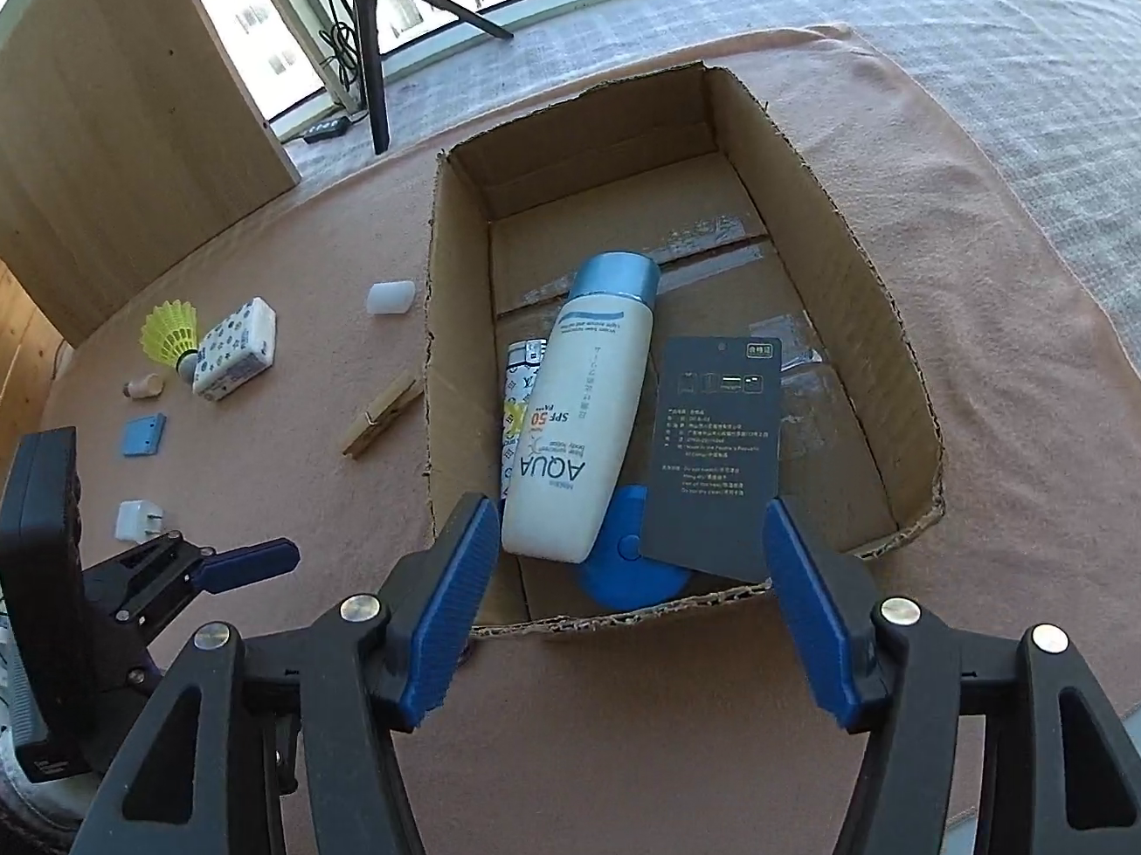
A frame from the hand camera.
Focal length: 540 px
Is the dark grey printed card at <716, 447> more than 8 cm wide? No
To drag the light blue cap at <614, 277> across to the dark grey printed card at <716, 447>, does it go up or down in the image? down
